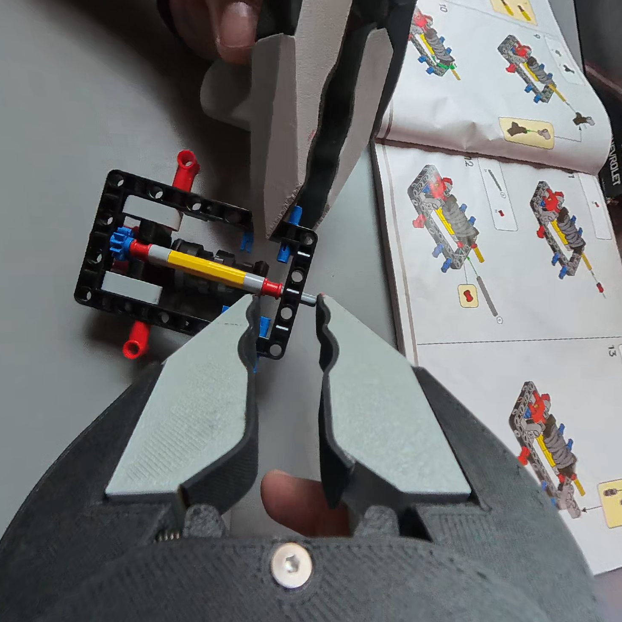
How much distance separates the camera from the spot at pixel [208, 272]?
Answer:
approx. 13.4 centimetres
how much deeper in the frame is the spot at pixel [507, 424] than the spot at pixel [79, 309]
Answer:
approx. 5.4 centimetres
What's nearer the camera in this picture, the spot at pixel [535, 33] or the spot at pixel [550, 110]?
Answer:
the spot at pixel [550, 110]
